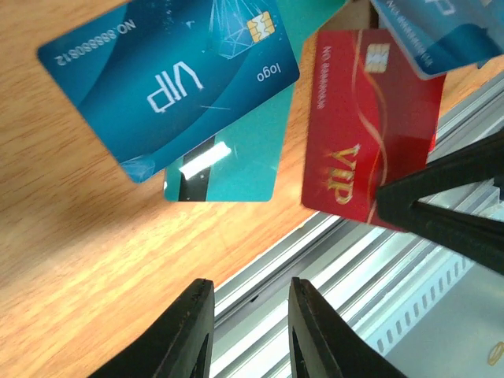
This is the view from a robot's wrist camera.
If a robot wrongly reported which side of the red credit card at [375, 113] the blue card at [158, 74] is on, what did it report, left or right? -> Right
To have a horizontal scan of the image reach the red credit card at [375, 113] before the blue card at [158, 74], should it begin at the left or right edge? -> Right
